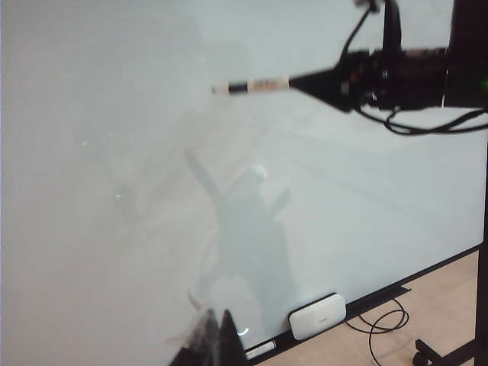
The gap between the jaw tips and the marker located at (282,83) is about 35.9cm.
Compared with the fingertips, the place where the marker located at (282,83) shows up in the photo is higher.
